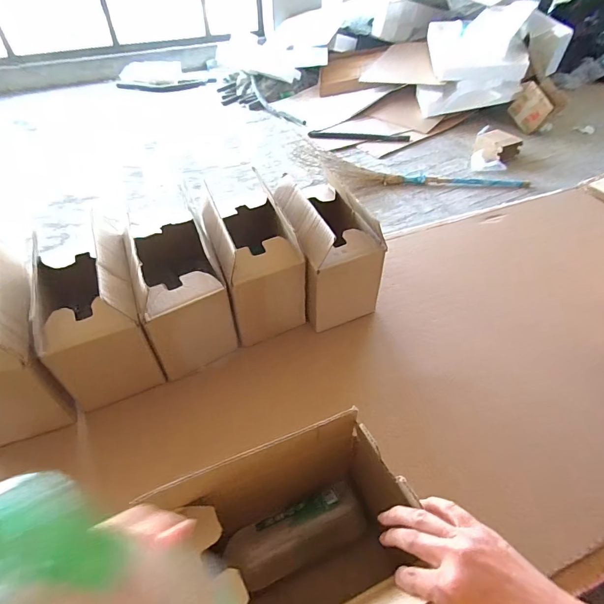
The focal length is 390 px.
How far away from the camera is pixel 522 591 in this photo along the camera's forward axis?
256 millimetres

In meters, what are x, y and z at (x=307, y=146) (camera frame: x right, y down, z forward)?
(0.035, -1.053, 2.636)

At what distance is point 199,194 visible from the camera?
100.12 inches

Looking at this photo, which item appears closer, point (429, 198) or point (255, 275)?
point (255, 275)

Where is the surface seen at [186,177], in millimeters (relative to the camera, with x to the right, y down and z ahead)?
(-795, -856, 2676)

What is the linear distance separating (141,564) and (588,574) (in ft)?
1.771

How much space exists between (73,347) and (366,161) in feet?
8.353

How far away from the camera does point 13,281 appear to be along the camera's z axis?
54.2cm

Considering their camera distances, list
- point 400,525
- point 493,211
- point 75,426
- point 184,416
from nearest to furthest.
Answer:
point 400,525
point 75,426
point 184,416
point 493,211

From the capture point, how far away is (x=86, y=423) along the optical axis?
61.2 centimetres

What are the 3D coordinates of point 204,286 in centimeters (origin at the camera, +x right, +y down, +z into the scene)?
(-15.3, -2.5, 61.3)

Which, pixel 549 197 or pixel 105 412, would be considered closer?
pixel 105 412

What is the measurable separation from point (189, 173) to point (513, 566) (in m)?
2.812

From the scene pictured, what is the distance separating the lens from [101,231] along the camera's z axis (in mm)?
607

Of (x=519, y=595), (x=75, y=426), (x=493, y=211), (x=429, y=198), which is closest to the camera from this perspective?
(x=519, y=595)

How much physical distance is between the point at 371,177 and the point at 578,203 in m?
1.638

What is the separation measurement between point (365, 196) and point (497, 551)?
2313mm

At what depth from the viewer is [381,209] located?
92.40 inches

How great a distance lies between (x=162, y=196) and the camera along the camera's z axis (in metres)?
2.485

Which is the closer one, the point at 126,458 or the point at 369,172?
the point at 126,458

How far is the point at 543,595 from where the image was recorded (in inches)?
10.13

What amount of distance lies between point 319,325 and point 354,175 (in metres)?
1.963

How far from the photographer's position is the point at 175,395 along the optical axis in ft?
2.199
